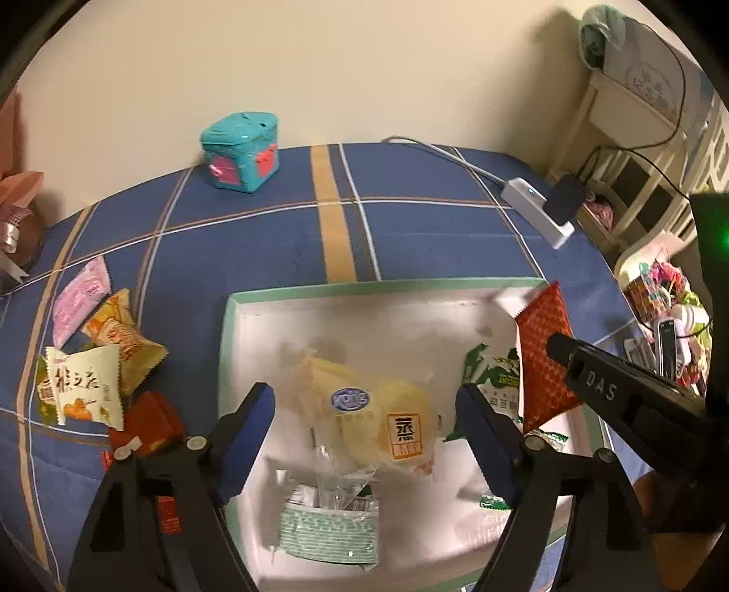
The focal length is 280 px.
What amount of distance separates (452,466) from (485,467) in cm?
12.0

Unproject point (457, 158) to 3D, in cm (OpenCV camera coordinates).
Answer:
(15.1, -24.6, 38.0)

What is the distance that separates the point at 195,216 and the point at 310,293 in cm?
20.1

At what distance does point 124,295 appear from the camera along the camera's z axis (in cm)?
19.7

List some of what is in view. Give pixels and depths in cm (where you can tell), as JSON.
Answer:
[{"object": "clear steamed-cake packet", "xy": [387, 410]}, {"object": "teal toy box", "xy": [242, 152], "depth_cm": 25.3}, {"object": "green packet", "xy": [494, 382], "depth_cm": 18.4}]

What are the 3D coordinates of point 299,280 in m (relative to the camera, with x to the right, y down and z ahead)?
(-0.057, -0.029, 0.245)

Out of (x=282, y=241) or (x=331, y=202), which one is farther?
(x=331, y=202)

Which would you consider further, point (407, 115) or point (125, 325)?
point (407, 115)

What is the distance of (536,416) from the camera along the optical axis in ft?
0.545

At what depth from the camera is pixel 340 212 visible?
294 millimetres

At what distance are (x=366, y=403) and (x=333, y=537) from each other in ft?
0.289

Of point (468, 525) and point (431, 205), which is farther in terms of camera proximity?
point (431, 205)

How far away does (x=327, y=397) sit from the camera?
0.152m

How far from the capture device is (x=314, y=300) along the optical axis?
22.0 centimetres

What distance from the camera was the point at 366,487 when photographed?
6.24 inches

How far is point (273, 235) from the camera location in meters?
0.270

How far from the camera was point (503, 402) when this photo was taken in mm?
178
